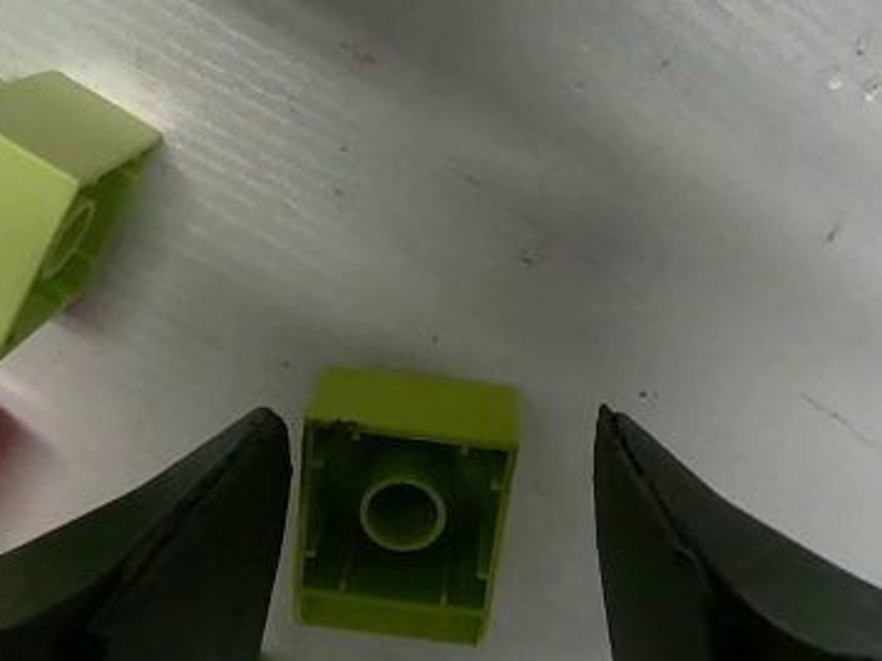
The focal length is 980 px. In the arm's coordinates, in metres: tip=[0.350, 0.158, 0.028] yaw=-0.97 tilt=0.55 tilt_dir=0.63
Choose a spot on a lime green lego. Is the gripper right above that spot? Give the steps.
Lime green lego: at (408, 503)
Going straight down, the gripper lands at: (439, 433)
Gap right in the image: about -0.004 m
Gap up in the image: about -0.012 m
Image right, in the arm's axes = (cos(yaw), sin(yaw)) = (cos(-0.97), sin(-0.97)) = (0.565, -0.825)
Image up, in the arm's axes = (-sin(yaw), cos(yaw)) = (0.825, 0.565)
Move = gap right * image right + gap up * image up = -0.004 * (0.565, -0.825) + (-0.012) * (0.825, 0.565) = (-0.012, -0.003) m
Target = tip + move = (0.350, 0.158) + (-0.012, -0.003) = (0.338, 0.155) m
Length of the move = sqrt((-0.012)^2 + (-0.003)^2) = 0.012 m
Lined up (within 0.02 m)? 0.012 < 0.02, so yes
